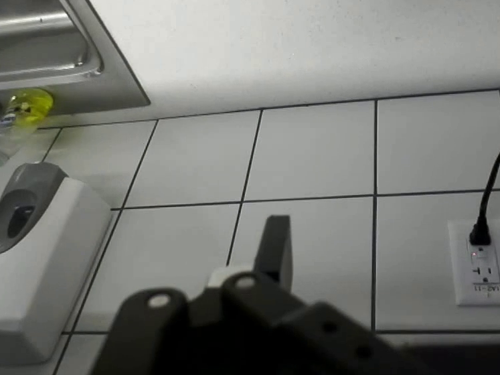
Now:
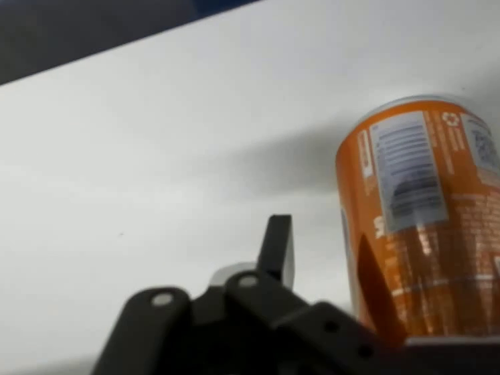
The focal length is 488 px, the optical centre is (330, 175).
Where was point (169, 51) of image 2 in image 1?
out of view
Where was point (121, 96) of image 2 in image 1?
out of view
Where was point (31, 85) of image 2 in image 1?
out of view
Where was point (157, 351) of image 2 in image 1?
on the gripper
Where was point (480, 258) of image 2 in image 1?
out of view
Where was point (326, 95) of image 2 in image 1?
out of view
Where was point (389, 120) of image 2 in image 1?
out of view
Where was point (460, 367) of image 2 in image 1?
on the gripper
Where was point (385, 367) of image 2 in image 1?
on the gripper
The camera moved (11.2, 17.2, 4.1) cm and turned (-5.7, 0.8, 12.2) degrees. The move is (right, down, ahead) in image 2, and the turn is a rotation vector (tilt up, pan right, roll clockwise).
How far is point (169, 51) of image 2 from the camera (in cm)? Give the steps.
Same point in image 1: out of view, so can't triangulate
Depth by eye ≈ 13.6 cm
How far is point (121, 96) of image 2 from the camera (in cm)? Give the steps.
Same point in image 1: out of view, so can't triangulate
Depth by eye ≈ 14.8 cm
